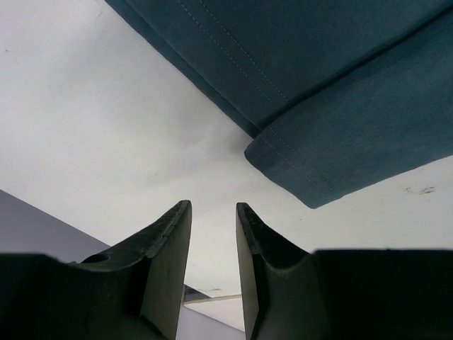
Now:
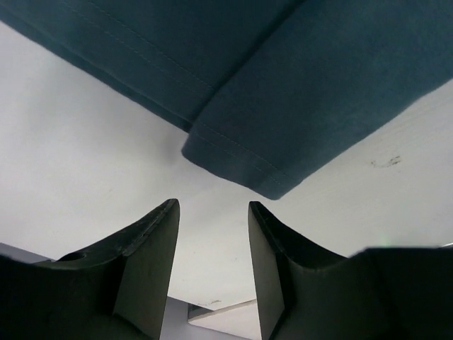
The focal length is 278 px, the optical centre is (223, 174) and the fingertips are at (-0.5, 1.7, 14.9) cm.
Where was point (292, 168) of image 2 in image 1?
[339, 184]
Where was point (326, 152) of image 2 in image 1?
[376, 175]
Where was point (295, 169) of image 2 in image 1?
[342, 185]
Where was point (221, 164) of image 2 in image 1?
[278, 171]
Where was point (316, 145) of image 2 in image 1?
[370, 168]
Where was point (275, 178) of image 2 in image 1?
[321, 190]
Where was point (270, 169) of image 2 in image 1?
[318, 181]
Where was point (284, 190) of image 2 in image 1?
[324, 201]
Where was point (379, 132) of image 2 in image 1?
[427, 165]
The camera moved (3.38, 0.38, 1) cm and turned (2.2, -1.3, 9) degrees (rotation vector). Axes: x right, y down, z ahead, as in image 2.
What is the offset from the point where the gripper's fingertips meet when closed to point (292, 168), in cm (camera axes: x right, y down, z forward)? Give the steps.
In image 1: (339, 184)
Lens distortion: small
Without the rotation = (339, 184) rotated by (-2.2, 1.3, -9) degrees = (348, 176)
Disparity in x = 348 - 292 = 56 px
Pixels from centre = 348 - 223 = 125 px
Depth = (focal length * move right - pixels from centre * move ahead) / disparity = (278 * 3.38 - 125 * 1) / 56 = (939.64 - 125) / 56 = 814.64 / 56 = 14.5 cm
Right of the camera = (x - centre x) * depth / focal length = (292 - 223) * 14.5 / 278 = 3.6 cm
Down from the camera = (y - centre y) * depth / focal length = (168 - 174) * 14.5 / 278 = -0.3 cm
Offset = (right, down, depth) - fingertips = (3.6, -0.3, 14.5) - (-0.5, 1.7, 14.9) = (4.1, -2.0, -0.4) cm
Between the fingers? maybe
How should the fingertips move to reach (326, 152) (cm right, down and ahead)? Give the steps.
In image 1: (376, 175)
Lens distortion: small
Without the rotation = (376, 175) rotated by (-2.2, 1.3, -9) degrees = (383, 161)
Disparity in x = 383 - 326 = 57 px
Pixels from centre = 383 - 223 = 160 px
Depth = (focal length * move right - pixels from centre * move ahead) / disparity = (278 * 3.38 - 160 * 1) / 57 = (939.64 - 160) / 57 = 779.64 / 57 = 13.7 cm
Right of the camera = (x - centre x) * depth / focal length = (326 - 223) * 13.7 / 278 = 5.1 cm
Down from the camera = (y - centre y) * depth / focal length = (152 - 174) * 13.7 / 278 = -1.1 cm
Offset = (right, down, depth) - fingertips = (5.1, -1.1, 13.7) - (-0.5, 1.7, 14.9) = (5.6, -2.8, -1.2) cm
Between the fingers? no
